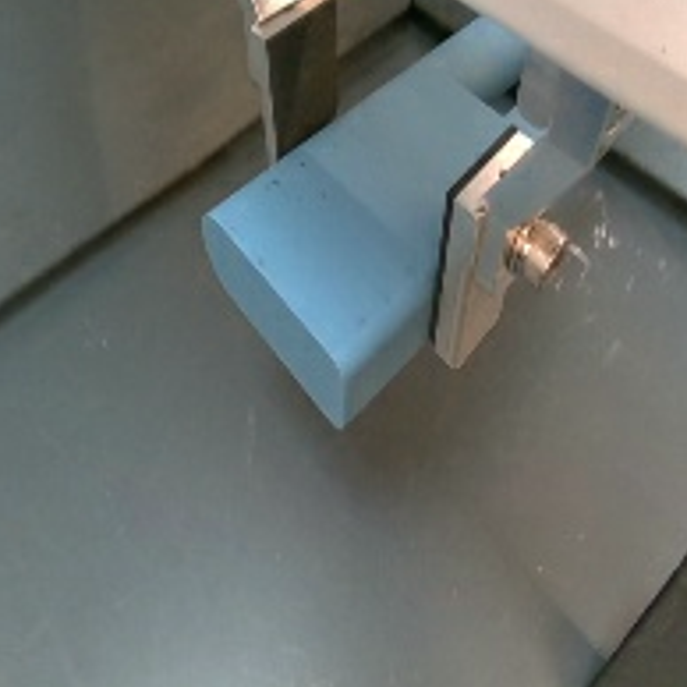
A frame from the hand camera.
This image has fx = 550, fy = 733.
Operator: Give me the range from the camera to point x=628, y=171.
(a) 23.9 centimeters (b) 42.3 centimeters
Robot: (a)
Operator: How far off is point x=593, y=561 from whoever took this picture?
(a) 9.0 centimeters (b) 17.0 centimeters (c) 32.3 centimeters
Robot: (b)
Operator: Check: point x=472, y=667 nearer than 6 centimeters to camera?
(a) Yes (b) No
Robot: (b)
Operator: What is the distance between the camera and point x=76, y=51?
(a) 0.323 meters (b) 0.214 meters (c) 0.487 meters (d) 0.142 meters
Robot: (b)
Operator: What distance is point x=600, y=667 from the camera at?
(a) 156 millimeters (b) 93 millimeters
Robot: (a)
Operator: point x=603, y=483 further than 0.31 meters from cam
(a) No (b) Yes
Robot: (a)
